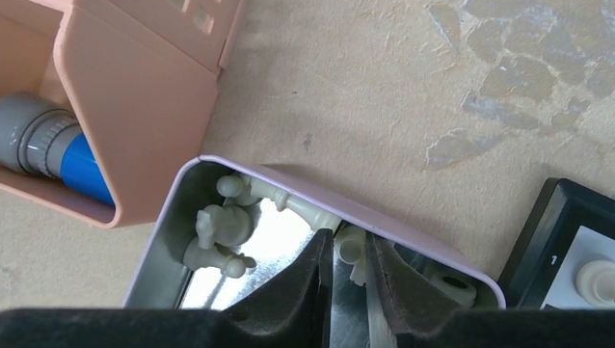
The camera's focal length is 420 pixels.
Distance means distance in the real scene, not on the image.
Question: How far does the point at (462, 251) sit from the point at (211, 67)? Reply in plain English.
Answer: Straight line: 13 cm.

Question: what's the real distance the point at (562, 320) to the point at (99, 247)
Reply in plain English.
Answer: Roughly 21 cm.

Question: I'm trying to figure out if the point at (431, 53) or the point at (562, 320) is closer to the camera. Which? Reply in plain English.
Answer: The point at (562, 320) is nearer the lens.

